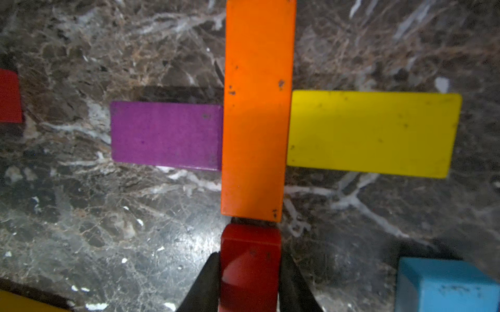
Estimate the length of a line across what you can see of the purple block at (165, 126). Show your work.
Physical span ≈ 2.8 cm
Edges: (164, 165), (167, 103)
Apparent span = √((167 - 164)² + (165 - 103)²) = 62 px
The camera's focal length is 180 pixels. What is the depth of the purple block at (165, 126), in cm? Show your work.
Distance from the camera = focal length × physical span / apparent span = 180 × 2.8 / 62 = 8.1 cm
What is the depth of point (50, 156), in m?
0.115
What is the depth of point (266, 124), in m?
0.075
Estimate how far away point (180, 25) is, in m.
0.091
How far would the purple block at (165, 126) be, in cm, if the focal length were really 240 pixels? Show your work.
Distance from the camera = focal length × physical span / apparent span = 240 × 2.8 / 62 = 10.8 cm
